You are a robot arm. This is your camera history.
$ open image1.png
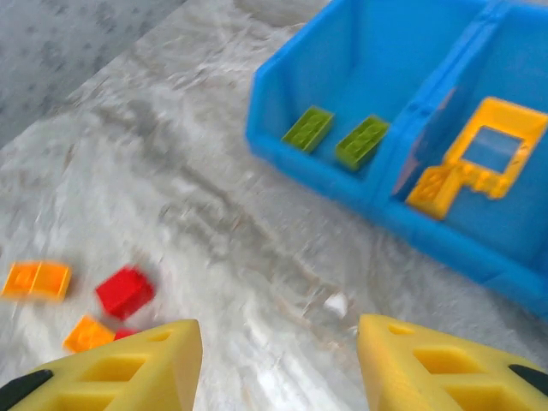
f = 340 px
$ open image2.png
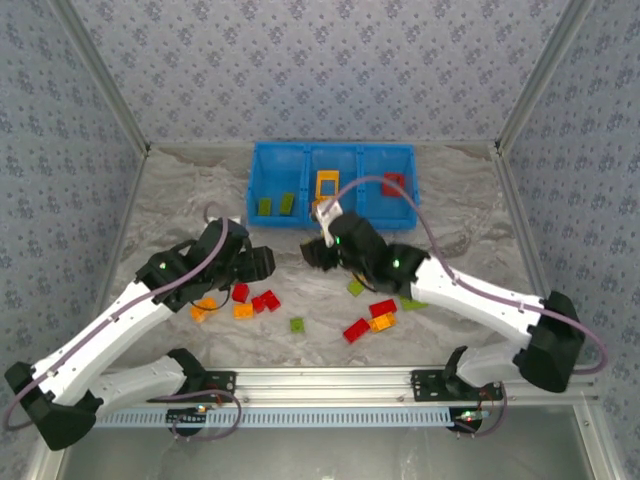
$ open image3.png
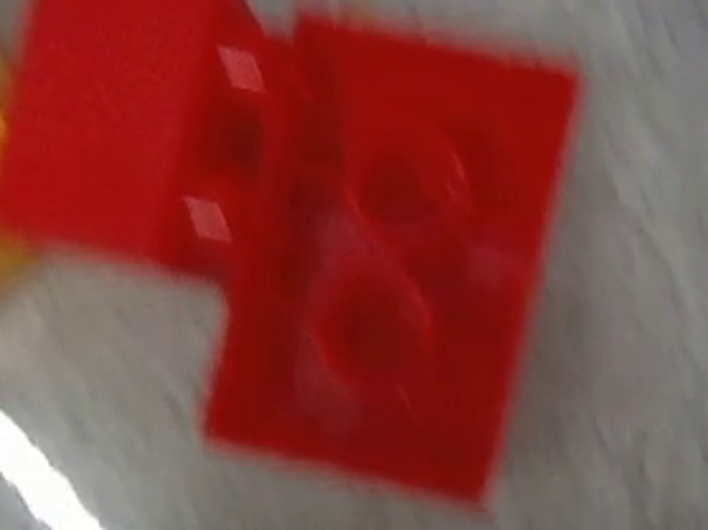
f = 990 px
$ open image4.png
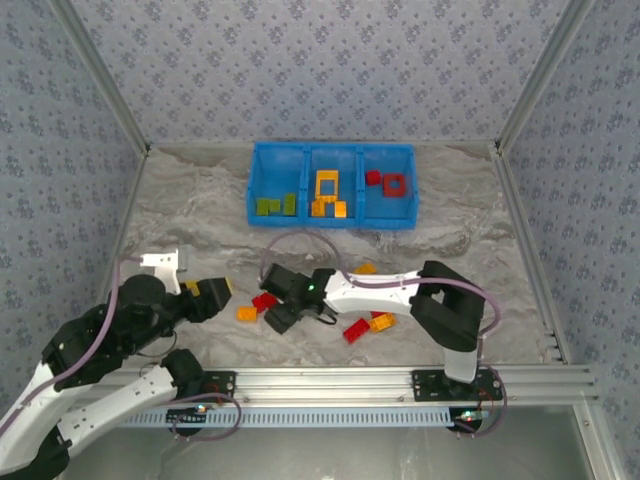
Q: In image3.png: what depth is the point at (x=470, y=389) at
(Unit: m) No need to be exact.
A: 0.10 metres.
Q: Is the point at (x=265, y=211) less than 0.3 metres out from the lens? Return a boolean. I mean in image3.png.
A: True
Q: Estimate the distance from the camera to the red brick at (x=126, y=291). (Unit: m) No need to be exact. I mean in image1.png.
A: 0.31 metres.
